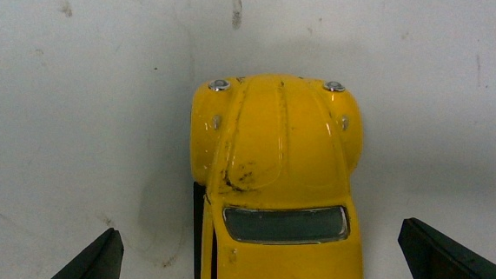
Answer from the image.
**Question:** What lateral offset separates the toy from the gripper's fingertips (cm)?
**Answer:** 0.7 cm right

